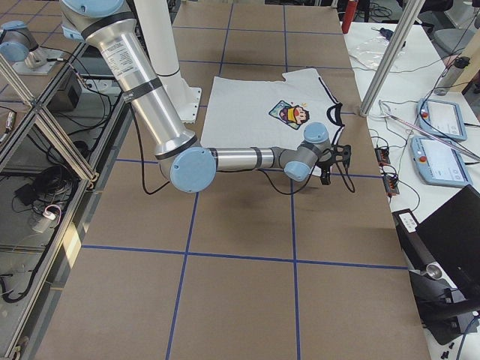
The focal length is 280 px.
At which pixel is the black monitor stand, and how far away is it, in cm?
(443, 310), 90.9 cm
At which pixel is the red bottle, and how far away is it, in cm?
(349, 12), 200.2 cm
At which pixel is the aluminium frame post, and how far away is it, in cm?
(407, 15), 102.8 cm
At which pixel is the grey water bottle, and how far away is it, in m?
(454, 67), 1.620 m
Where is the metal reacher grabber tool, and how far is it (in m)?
(385, 109), 1.621 m
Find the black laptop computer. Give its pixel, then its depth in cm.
(449, 236), 88.2 cm
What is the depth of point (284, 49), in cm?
180.5
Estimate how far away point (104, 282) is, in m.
0.96
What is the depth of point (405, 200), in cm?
127.3
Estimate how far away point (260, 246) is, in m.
1.04
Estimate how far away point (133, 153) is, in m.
1.29
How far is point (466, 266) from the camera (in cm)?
85.8
